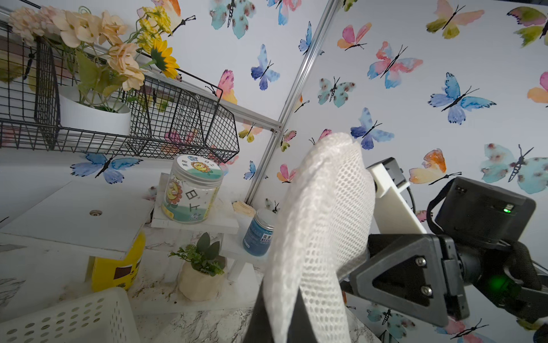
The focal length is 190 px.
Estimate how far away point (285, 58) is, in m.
0.712
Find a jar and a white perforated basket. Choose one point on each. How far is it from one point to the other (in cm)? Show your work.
Jar: pixel (195, 180), depth ≈ 29.7 cm
White perforated basket: pixel (94, 318), depth ≈ 31.8 cm
Offset in the image plane ≈ 27.8 cm
Depth offset = 31.8 - 29.7 = 2.1 cm
Total distance = √(offset in the image plane² + depth offset²) = √(27.8² + 2.1²) = 27.9 cm
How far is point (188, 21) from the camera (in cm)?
45.0
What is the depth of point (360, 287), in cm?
13.3
